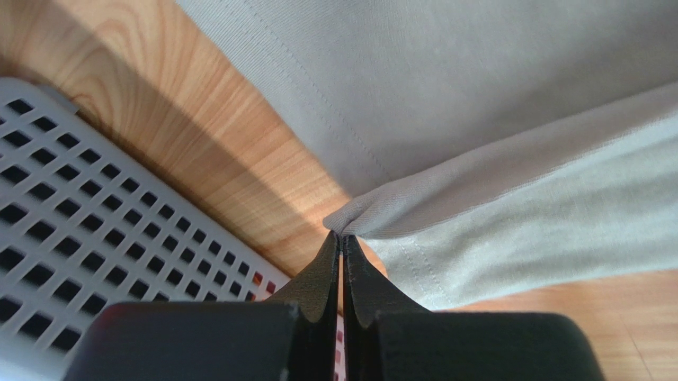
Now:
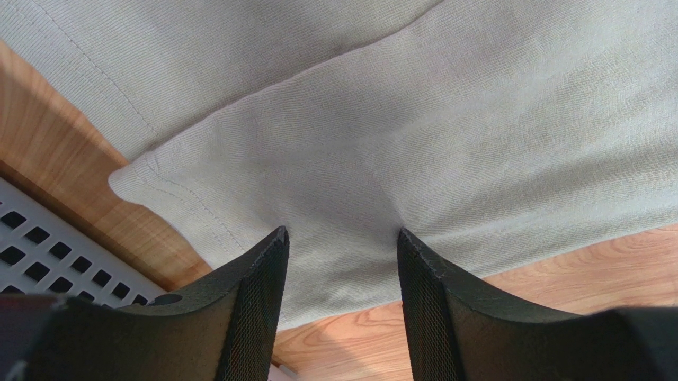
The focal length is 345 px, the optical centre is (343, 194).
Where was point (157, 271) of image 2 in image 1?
[254, 239]
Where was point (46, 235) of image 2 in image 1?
[172, 211]
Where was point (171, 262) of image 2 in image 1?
[267, 234]
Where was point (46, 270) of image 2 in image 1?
[176, 241]
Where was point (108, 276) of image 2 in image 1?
[219, 246]
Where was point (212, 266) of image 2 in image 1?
[303, 240]
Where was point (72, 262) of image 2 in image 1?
[192, 234]
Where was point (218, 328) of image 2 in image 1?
on the gripper
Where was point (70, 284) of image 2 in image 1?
[193, 254]
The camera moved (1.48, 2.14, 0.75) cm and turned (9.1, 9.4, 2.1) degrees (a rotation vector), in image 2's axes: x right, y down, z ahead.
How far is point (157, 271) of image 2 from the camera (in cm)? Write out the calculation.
Same point in image 1: (254, 239)
Lens distortion: small
With the camera's turn undone = (254, 239) rotated by (-9.1, -9.4, -2.1) degrees = (189, 306)
Parallax in y = 306 - 271 = 35 px
Pixels from centre = 306 - 194 = 112 px
Depth = (focal length * move down - pixels from centre * move ahead) / parallax = (345 * 2.14 - 112 * 0.75) / 35 = (738.3 - 84) / 35 = 654.3 / 35 = 18.7 cm
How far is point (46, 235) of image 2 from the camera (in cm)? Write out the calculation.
Same point in image 1: (172, 211)
Lens distortion: small
With the camera's turn undone = (172, 211) rotated by (-9.1, -9.4, -2.1) degrees = (91, 280)
Parallax in x = 91 - 46 = 45 px
Pixels from centre = 91 - 343 = -252 px
Depth = (focal length * move right - pixels from centre * move ahead) / parallax = (345 * 1.48 - (-252) * 0.75) / 45 = (510.6 - (-189)) / 45 = 699.6 / 45 = 15.5 cm
